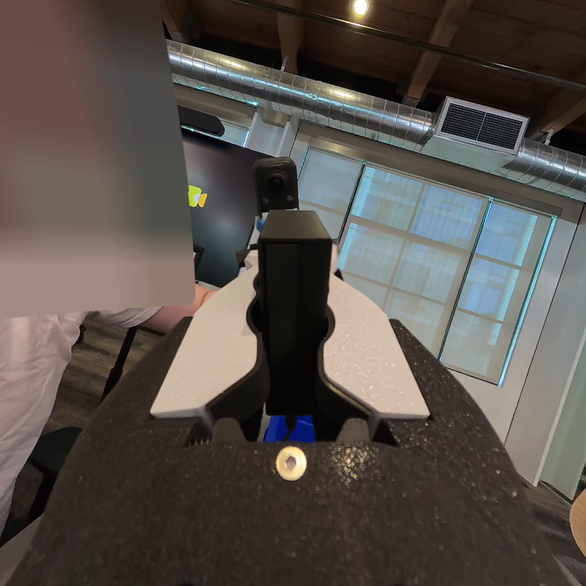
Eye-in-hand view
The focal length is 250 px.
In the actual world, the spot at pixel (345,261) is how far from the spot at pixel (428,239)?
[A] 6.2 ft
[B] 3.3 ft
B
How far apart are the spot at pixel (480,139) and the spot at pixel (490,201) in real space, point to point?
[A] 3.9 ft
[B] 6.9 ft
[C] 2.2 ft
[D] 1.2 ft
A
Depth estimate for the spot at pixel (345,261), please.
[A] 9.9 ft
[B] 2.5 ft
[C] 5.0 ft
A
Is the spot at pixel (551,108) less than 5 ft from the camera?
[A] Yes
[B] No
B
In this picture, how far from the camera is the spot at pixel (428,239)?
[A] 9.7 ft
[B] 4.5 ft
A
how far away is the spot at pixel (535,481) from the camera in this shot
[A] 7.7 ft
[B] 15.8 ft
[C] 1.8 ft
[D] 3.8 ft
A
